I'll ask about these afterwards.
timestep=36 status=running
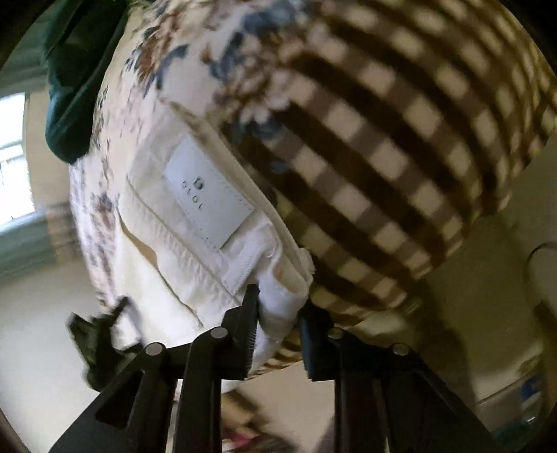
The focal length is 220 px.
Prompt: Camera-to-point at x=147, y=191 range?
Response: 149 mm

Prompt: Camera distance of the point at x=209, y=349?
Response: 64 mm

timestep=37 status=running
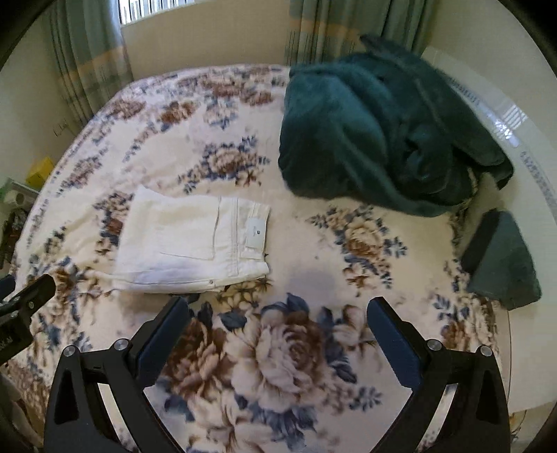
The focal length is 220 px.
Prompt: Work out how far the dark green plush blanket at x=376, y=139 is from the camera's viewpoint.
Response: 439 mm

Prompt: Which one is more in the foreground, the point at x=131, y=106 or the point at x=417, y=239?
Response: The point at x=417, y=239

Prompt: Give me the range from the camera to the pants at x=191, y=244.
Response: 393 mm

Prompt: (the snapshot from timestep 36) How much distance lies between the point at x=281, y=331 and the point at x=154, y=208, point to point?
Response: 129 mm

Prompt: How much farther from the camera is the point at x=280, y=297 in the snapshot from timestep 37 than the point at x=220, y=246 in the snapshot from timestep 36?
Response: 261 mm

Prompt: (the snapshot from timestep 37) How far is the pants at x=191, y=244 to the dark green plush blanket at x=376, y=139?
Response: 467 mm

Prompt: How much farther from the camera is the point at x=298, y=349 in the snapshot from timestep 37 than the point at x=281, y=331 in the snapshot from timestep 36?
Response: 228 mm

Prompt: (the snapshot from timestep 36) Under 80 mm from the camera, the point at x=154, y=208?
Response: No

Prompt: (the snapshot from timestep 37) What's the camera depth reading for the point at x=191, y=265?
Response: 369 mm

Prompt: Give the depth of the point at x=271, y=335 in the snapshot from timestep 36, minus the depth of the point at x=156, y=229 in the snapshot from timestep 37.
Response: -291 mm

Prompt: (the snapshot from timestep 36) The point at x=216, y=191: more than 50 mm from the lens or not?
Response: Yes

